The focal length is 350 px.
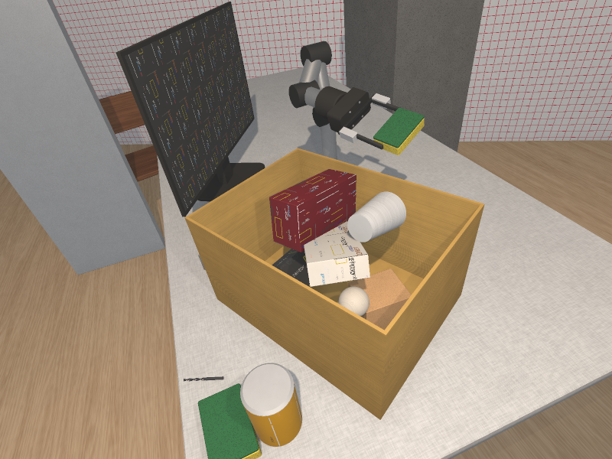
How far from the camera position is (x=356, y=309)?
561mm

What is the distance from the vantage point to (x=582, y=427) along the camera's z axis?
1310 millimetres

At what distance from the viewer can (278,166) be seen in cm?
75.3

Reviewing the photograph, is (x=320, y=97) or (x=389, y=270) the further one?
(x=320, y=97)

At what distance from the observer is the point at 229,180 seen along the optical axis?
1.128 m

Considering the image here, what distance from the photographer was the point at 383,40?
1.402 m

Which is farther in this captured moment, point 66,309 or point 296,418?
point 66,309

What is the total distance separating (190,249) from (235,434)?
491mm

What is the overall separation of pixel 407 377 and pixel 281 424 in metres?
0.224

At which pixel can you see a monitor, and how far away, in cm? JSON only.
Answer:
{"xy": [193, 103], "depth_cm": 87.9}

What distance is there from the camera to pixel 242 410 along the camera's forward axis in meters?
0.541

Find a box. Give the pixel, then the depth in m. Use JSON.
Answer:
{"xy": [336, 258], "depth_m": 0.538}

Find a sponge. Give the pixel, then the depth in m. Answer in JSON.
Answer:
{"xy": [228, 426], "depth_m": 0.525}

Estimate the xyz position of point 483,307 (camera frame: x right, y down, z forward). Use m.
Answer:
(0.338, 0.147, 0.674)

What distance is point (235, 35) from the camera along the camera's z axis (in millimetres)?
1111

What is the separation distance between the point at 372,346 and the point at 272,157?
922mm

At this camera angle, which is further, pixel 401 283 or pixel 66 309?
pixel 66 309

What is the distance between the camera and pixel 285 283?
49.7cm

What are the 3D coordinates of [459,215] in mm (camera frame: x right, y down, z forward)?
(259, -24, 600)

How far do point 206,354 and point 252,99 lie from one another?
1.382m
